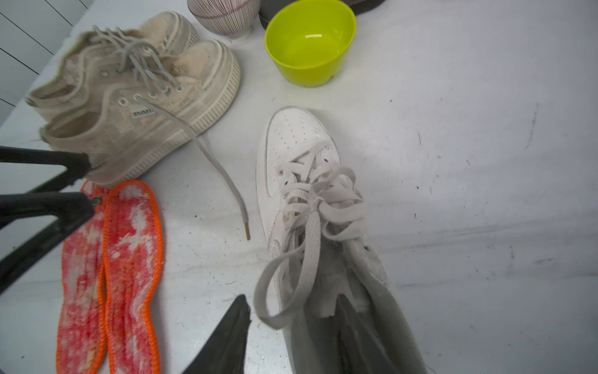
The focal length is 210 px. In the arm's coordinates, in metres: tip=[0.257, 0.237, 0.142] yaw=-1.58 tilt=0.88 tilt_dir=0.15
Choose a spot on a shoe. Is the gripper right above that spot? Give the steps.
Shoe: pixel (167, 30)
Going straight down, the gripper lands at: (315, 293)
Offset right in the image ~ -0.213 m
Offset up in the image ~ 0.348 m
Image right, in the arm's axes = (cos(yaw), sin(yaw)) = (cos(-1.58), sin(-1.58)) = (-0.009, -1.000)
Image up, in the arm's axes = (-sin(yaw), cos(yaw)) = (1.000, -0.009)
Move = offset right * image right + offset up * image up = -0.213 * (-0.009, -1.000) + 0.348 * (1.000, -0.009) = (0.350, 0.210) m
Goal = tip + move = (0.257, 0.237) + (0.350, 0.210) = (0.607, 0.447) m
Length of the move = sqrt(0.350**2 + 0.210**2) = 0.408 m
Lined up (within 0.02 m)? 0.408 >= 0.02, so no
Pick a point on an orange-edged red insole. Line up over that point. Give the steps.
Orange-edged red insole: pixel (134, 243)
Going straight down, the gripper lands at: (315, 293)
Offset right in the image ~ -0.218 m
Offset up in the image ~ 0.049 m
Image right, in the arm's axes = (cos(yaw), sin(yaw)) = (cos(-1.58), sin(-1.58)) = (-0.009, -1.000)
Image up, in the arm's axes = (-sin(yaw), cos(yaw)) = (1.000, -0.009)
Move = offset right * image right + offset up * image up = -0.218 * (-0.009, -1.000) + 0.049 * (1.000, -0.009) = (0.051, 0.218) m
Goal = tip + move = (0.257, 0.237) + (0.051, 0.218) = (0.308, 0.455) m
Length of the move = sqrt(0.051**2 + 0.218**2) = 0.224 m
Lined up before the move (within 0.02 m)? 0.224 >= 0.02, so no
